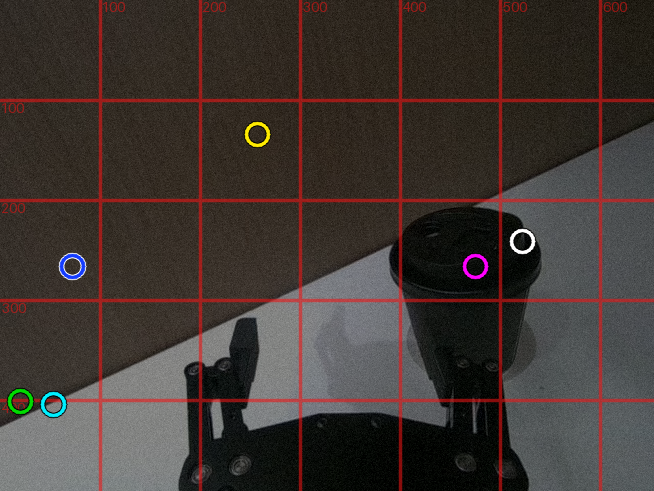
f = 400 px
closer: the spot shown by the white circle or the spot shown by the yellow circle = The spot shown by the white circle.
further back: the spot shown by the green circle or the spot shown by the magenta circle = The spot shown by the green circle.
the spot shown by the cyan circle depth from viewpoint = 13.7 inches.
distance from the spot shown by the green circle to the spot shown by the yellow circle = 12.0 inches.
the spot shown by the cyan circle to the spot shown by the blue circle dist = 5.1 inches.
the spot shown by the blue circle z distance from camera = 12.6 inches.
